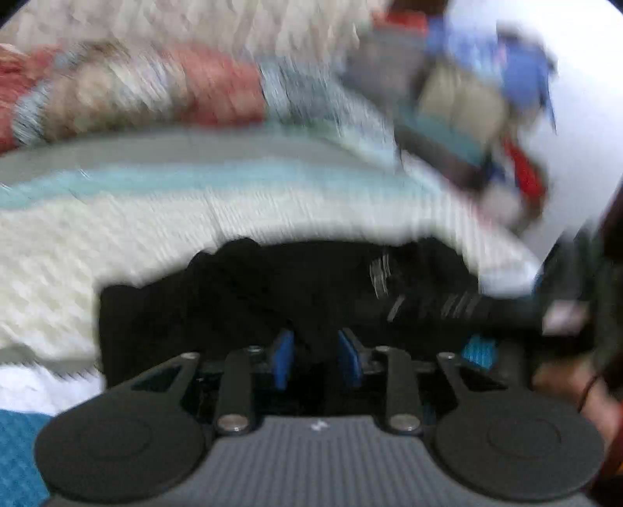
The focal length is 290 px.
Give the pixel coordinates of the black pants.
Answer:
[272, 296]

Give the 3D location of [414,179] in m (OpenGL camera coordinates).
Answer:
(0.271, 0.249, -0.767)

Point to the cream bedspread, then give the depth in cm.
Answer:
(78, 241), 25.2 cm

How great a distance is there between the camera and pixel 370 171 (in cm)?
71.2

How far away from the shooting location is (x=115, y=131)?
1.514 ft

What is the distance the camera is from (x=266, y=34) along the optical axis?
1.024 m

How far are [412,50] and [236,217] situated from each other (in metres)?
1.156

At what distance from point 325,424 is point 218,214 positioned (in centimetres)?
36.9

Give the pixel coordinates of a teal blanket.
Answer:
(15,456)

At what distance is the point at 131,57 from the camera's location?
550 millimetres

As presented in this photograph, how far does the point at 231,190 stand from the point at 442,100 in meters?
0.872

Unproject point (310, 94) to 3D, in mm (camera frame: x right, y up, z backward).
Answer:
(-25, 529, -774)

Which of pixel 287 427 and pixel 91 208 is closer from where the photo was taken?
pixel 287 427

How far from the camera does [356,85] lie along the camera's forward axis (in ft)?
3.897

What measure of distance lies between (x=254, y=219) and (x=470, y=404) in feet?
1.220

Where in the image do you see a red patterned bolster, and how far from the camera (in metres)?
[219, 87], 0.569 metres

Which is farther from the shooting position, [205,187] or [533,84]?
[533,84]

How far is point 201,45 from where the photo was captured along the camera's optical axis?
0.914 metres

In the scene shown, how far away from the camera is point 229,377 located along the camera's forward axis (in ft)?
0.254

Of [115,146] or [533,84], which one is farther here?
[533,84]

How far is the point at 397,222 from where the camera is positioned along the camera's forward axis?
0.512 meters
